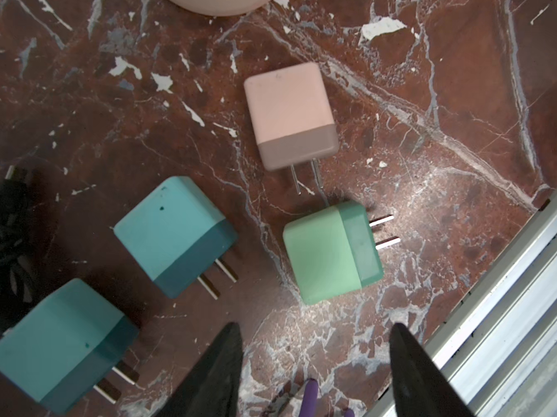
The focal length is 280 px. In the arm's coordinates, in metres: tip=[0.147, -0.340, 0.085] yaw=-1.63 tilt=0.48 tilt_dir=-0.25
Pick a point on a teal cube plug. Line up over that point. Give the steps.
Teal cube plug: at (176, 233)
Going straight down, the gripper lands at: (304, 286)
Gap right in the picture ≈ -0.063 m
Gap up in the picture ≈ 0.027 m
Picture right, in the arm's axes = (cos(yaw), sin(yaw)) = (cos(-1.63), sin(-1.63)) = (-0.059, -0.998)
Picture up, in the arm's axes = (-sin(yaw), cos(yaw)) = (0.998, -0.059)
Move = gap right × picture right + gap up × picture up = -0.063 × (-0.059, -0.998) + 0.027 × (0.998, -0.059) = (0.031, 0.061) m
Target = tip + move = (0.147, -0.340) + (0.031, 0.061) = (0.178, -0.279) m
Length of the move = √(0.031² + 0.061²) = 0.068 m
Lined up before moving (within 0.02 m)? 0.068 ≥ 0.02, so no
